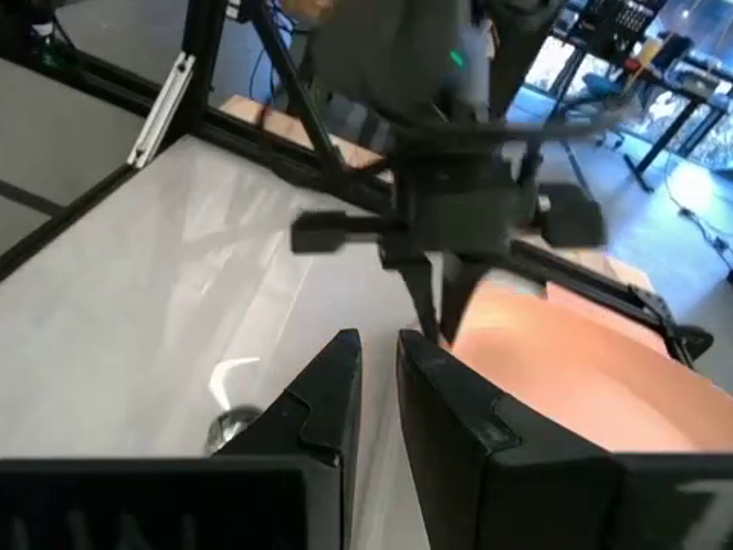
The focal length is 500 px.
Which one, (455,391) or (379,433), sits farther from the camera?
(379,433)

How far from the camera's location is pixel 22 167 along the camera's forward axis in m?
0.47

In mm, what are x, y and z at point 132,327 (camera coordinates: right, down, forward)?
(-184, 41, 388)

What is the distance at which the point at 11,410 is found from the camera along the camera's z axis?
31.7cm

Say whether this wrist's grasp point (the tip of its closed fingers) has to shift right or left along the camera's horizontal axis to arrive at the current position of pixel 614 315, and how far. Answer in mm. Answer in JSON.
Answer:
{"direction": "right", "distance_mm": 301}

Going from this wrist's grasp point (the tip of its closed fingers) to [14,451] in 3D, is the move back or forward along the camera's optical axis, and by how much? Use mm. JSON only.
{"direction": "forward", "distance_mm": 193}

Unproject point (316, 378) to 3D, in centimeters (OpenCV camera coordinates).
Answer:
(-0.8, 1.7, 8.2)

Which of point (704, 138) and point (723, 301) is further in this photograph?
point (704, 138)

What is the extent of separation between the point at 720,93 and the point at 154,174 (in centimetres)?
317.9

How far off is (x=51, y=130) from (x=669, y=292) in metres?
2.27

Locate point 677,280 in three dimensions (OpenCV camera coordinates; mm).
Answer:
(1351, 24, 2225)

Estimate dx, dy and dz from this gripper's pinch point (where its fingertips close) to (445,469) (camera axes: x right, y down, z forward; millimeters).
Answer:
(5, 11, -33)

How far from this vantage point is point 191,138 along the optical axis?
59.0cm

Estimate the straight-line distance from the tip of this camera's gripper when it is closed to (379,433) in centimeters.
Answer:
31.3

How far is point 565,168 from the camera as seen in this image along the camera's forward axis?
8.676 feet

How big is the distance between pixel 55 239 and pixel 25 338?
0.345ft

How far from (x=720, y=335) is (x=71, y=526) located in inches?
96.75

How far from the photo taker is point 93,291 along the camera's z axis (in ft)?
1.31

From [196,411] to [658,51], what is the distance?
3.00m

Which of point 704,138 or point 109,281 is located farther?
point 704,138

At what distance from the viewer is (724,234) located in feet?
8.93

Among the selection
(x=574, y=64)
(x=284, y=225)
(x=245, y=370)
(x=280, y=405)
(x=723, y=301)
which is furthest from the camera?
(x=574, y=64)

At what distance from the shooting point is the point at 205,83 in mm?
567

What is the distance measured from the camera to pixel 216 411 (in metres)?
0.37

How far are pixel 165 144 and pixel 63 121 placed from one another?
108mm

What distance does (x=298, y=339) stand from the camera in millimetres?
440

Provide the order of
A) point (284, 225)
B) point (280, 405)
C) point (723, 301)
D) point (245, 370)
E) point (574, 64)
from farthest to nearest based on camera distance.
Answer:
point (574, 64)
point (723, 301)
point (284, 225)
point (245, 370)
point (280, 405)
